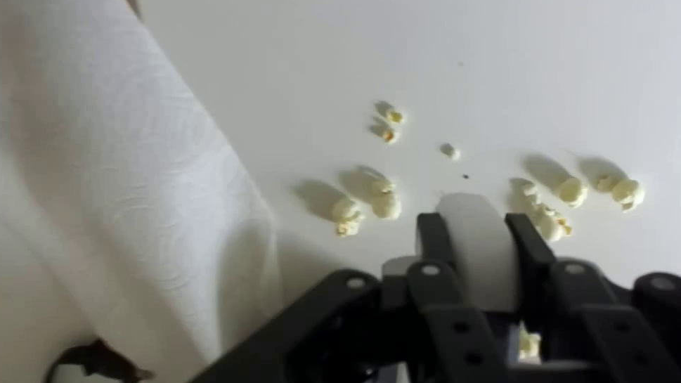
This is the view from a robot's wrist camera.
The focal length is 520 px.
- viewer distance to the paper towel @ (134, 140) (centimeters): 29.5
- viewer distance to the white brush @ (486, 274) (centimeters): 14.2
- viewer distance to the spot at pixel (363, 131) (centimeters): 29.4
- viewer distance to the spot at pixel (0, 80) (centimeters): 30.2
